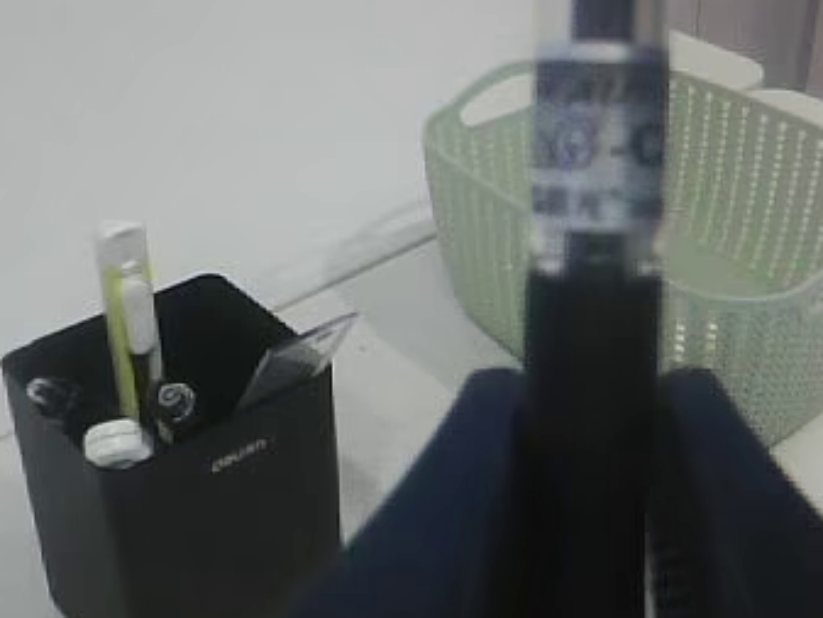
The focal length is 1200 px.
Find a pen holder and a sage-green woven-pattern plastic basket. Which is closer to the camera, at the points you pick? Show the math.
Pen holder: at (172, 553), depth ≈ 35.0 cm
Sage-green woven-pattern plastic basket: at (792, 230), depth ≈ 57.1 cm
Comparison: 35.0 < 57.1
Closer to the camera: pen holder
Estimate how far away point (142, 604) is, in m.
0.351
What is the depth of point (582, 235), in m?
0.097
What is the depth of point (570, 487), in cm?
10.0
